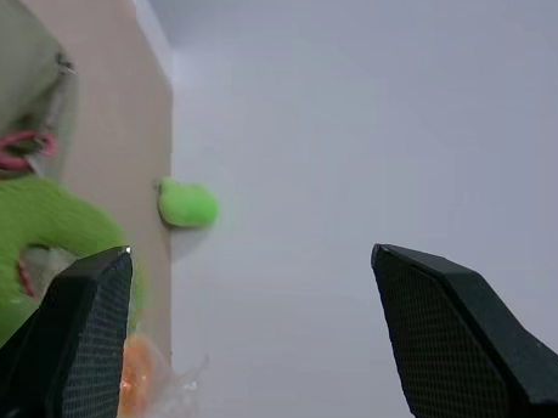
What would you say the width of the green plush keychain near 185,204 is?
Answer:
9.1cm.
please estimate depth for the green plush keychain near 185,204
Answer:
73.1cm.
